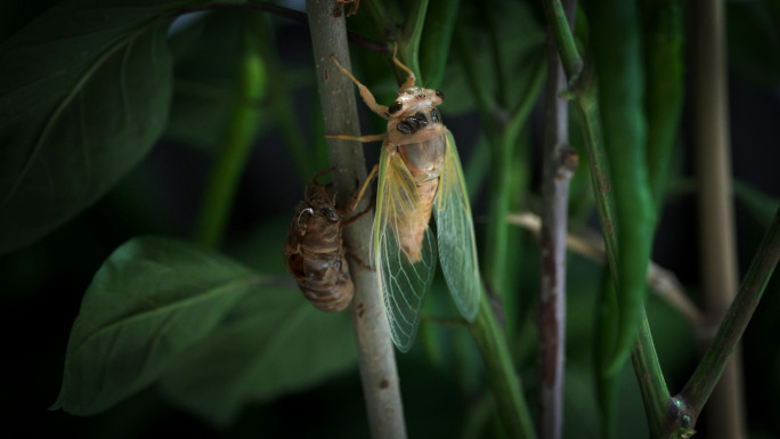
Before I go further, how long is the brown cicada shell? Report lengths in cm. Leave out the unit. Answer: 2.5
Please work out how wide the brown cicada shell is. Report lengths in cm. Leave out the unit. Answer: 1.1
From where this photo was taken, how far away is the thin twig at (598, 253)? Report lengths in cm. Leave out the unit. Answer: 23.6
